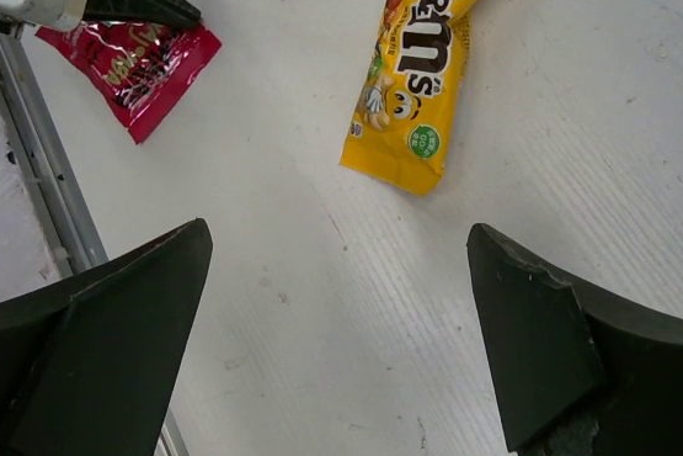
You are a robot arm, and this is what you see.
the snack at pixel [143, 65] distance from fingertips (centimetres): 22.6
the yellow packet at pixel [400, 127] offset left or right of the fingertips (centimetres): right by 2.6
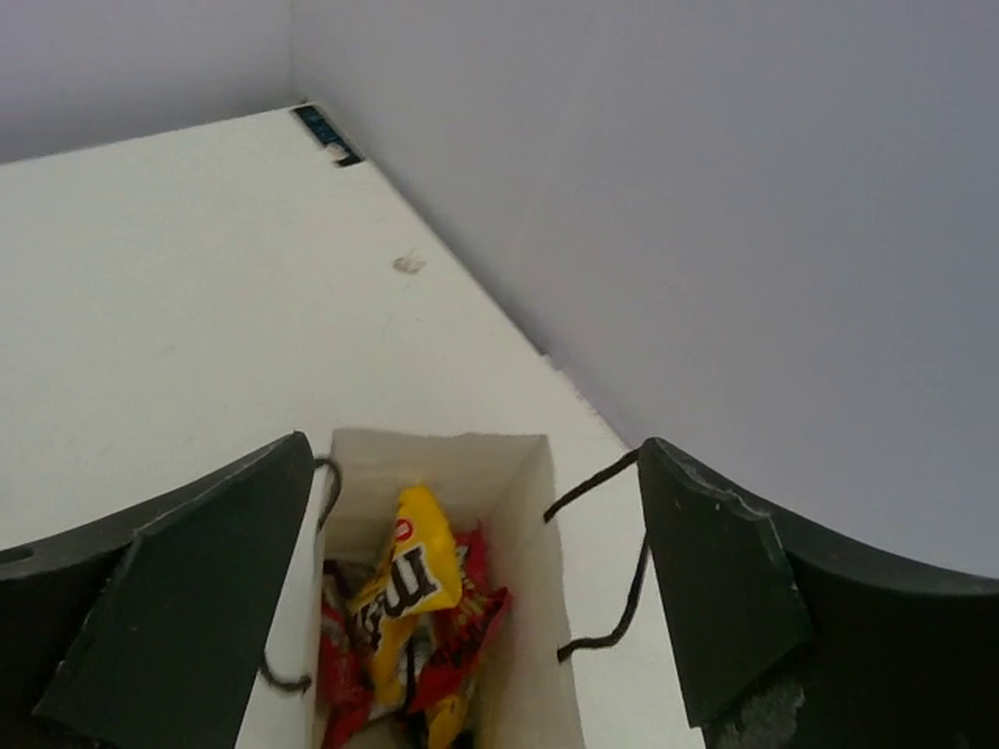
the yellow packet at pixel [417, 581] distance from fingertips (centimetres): 17.4
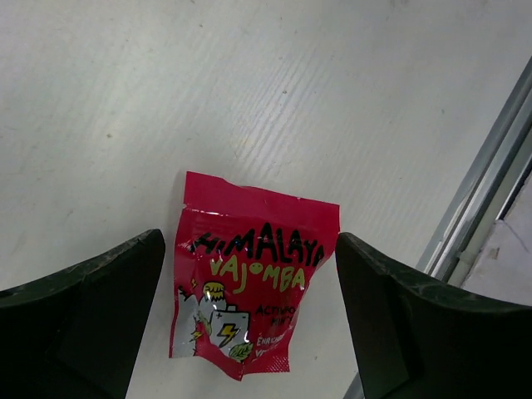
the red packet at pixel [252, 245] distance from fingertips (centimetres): 1.2
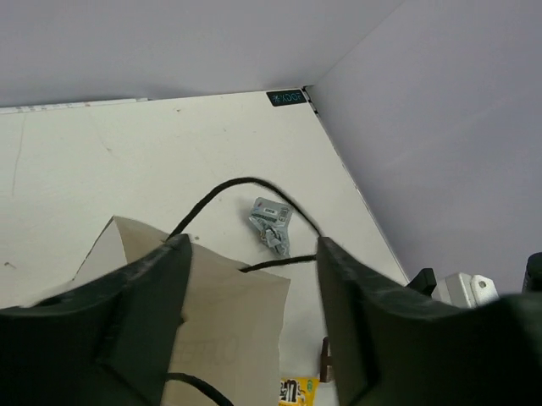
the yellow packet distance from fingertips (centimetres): 35.7
